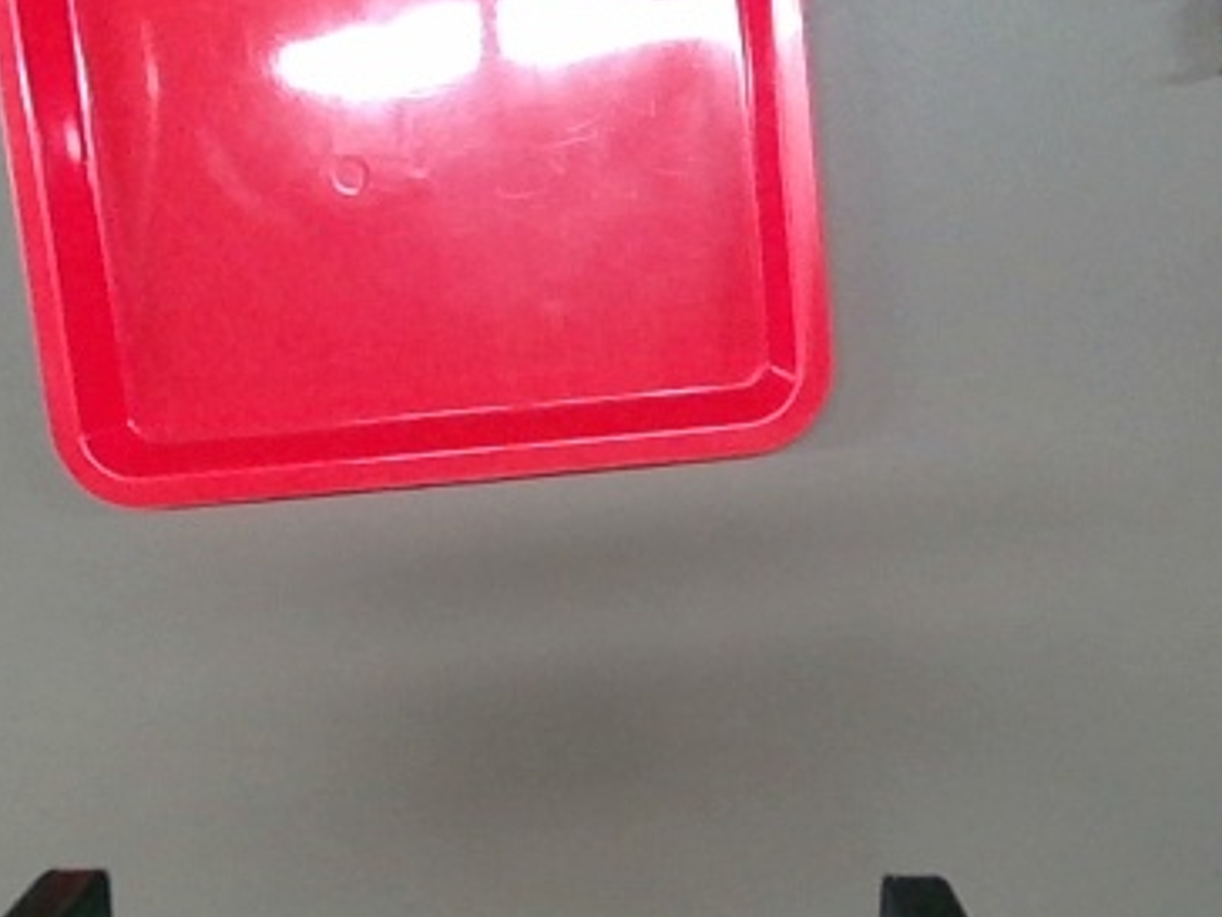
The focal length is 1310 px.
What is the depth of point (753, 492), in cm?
57.5
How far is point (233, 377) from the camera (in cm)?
57.6
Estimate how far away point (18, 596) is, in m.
0.595
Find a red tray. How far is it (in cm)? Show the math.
Location: (411, 129)
Opposite edges: (16, 204), (810, 114)
Size in the image = √((810 − 16)² + (204 − 114)²) = 799 px
True size ≈ 32.9 cm
Depth = focal length × true size ÷ size in the image = 1310 × 32.9 ÷ 799 = 53.9 cm
